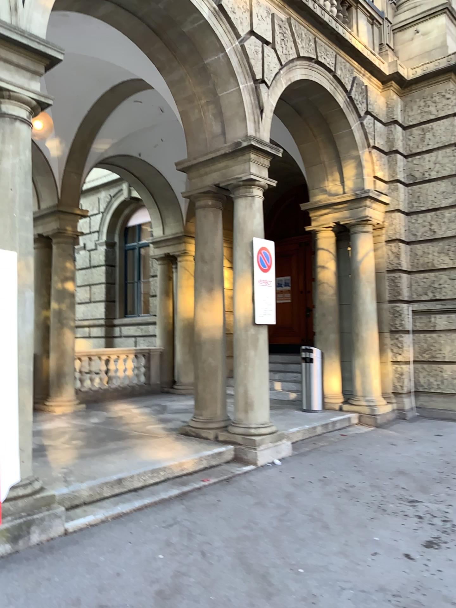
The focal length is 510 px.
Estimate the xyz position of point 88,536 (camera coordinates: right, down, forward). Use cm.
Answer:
(-101, 173, 366)

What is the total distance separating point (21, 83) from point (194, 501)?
368cm

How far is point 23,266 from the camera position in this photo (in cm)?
373

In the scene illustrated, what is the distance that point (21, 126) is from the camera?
12.7ft

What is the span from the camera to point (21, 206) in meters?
3.78

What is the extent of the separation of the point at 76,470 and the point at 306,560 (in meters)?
2.31

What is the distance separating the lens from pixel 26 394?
3.72m

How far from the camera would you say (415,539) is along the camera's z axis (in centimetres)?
359

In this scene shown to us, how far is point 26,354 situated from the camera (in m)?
3.73

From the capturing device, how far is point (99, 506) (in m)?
4.16

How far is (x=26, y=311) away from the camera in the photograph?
3.73 m

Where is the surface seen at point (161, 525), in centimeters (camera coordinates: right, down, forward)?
(-50, 174, 387)

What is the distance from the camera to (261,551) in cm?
346

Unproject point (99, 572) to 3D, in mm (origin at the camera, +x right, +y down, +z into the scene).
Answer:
(-804, 1736, 3191)
